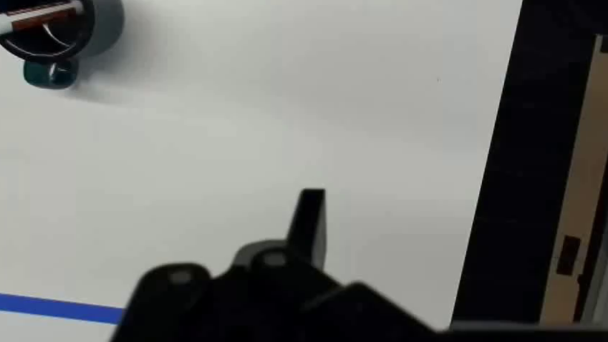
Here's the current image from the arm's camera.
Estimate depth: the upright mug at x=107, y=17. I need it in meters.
0.570
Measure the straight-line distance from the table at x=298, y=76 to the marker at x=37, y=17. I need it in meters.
0.271
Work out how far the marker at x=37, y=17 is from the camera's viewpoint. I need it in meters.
0.551
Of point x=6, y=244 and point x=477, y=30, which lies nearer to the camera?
point x=477, y=30
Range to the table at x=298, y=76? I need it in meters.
0.633
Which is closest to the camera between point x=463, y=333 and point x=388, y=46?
point x=463, y=333
